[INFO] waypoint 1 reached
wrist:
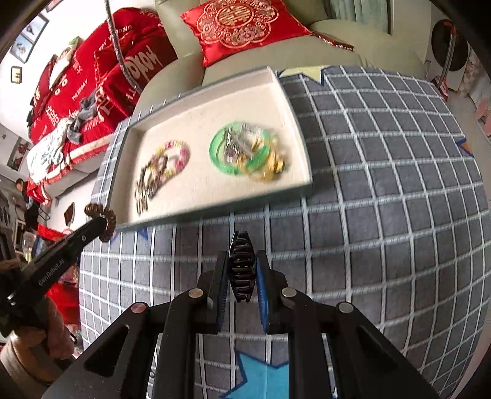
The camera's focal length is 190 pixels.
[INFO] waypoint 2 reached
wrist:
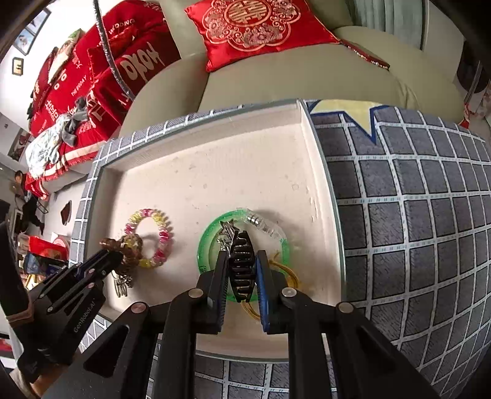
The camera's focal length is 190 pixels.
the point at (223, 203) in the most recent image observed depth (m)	0.175
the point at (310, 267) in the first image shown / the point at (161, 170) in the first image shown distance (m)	0.233
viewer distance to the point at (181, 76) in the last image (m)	0.442
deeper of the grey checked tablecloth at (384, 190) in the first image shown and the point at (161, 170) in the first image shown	point at (161, 170) in the first image shown
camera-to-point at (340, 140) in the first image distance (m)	0.191
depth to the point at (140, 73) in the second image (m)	0.596
